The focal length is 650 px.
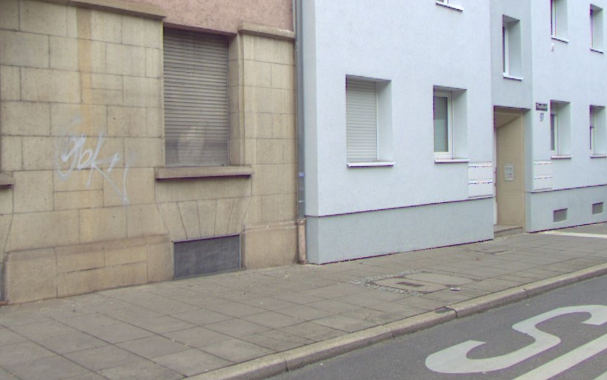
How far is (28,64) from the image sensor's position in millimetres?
6694

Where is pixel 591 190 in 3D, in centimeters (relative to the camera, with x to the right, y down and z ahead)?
(761, -3, 1927)

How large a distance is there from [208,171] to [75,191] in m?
2.03

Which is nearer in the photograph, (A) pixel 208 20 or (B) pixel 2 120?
(B) pixel 2 120

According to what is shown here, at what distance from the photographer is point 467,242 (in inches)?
541

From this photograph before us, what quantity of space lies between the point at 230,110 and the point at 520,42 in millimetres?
9061

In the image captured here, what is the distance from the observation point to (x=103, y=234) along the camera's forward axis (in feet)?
24.7

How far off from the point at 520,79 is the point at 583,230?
12.4ft

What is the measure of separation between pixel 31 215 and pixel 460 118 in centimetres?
964

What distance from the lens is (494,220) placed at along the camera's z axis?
14.7 metres

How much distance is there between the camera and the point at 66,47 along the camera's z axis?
7054 mm

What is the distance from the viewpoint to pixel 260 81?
9.63 m

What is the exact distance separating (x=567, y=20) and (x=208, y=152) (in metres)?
12.6

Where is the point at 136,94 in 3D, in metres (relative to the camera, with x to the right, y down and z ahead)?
(-2.09, -1.15, 7.84)

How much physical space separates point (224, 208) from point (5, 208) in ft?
10.9

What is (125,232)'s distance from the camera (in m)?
7.75

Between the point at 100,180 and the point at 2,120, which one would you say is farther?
the point at 100,180

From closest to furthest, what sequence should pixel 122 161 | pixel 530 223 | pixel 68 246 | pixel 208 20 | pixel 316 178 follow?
pixel 68 246
pixel 122 161
pixel 208 20
pixel 316 178
pixel 530 223

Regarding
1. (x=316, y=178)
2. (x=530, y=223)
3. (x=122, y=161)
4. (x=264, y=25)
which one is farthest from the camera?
(x=530, y=223)

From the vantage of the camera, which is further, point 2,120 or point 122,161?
point 122,161

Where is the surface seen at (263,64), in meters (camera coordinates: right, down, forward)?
(-0.60, -1.79, 9.62)

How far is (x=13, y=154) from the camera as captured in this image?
6588mm

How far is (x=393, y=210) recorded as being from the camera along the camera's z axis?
11.8m
